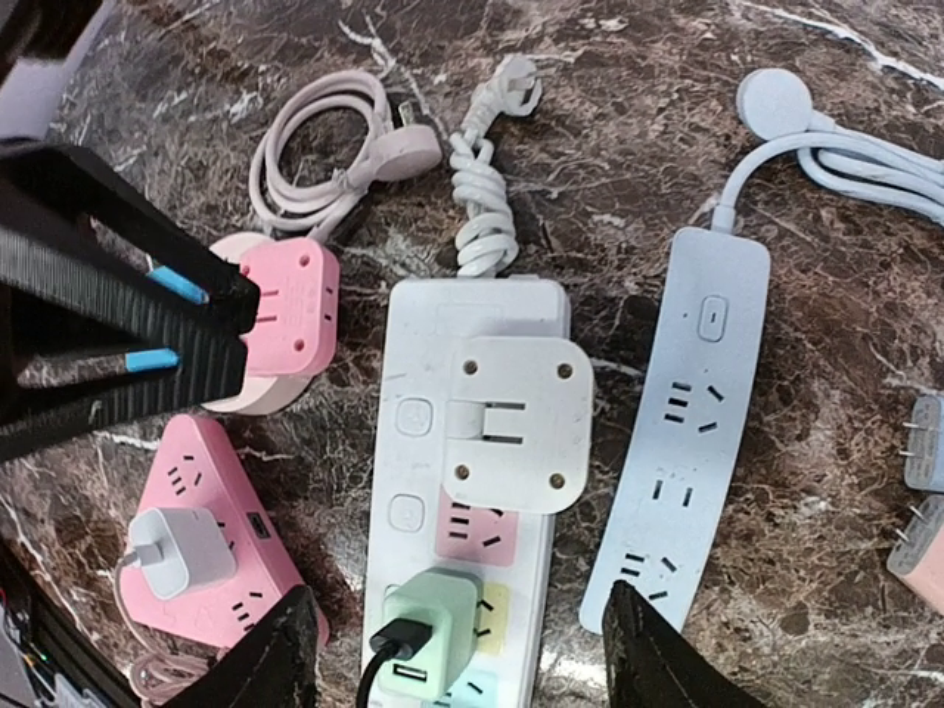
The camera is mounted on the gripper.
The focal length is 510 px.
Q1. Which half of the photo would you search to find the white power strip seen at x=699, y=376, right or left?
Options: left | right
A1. right

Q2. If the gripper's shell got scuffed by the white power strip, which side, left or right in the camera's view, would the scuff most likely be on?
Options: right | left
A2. right

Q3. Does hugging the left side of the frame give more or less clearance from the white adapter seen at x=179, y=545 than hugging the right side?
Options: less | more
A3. less

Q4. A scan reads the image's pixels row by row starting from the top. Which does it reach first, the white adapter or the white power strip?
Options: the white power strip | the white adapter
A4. the white power strip

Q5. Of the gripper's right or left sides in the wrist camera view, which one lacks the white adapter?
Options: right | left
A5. right

